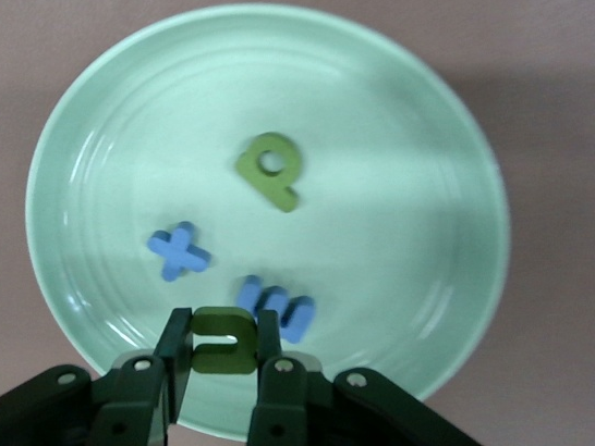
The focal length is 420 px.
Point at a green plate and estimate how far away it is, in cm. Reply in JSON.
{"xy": [392, 238], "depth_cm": 18.8}
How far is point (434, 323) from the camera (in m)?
0.185
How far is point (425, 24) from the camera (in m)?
0.164
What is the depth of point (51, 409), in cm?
10.0
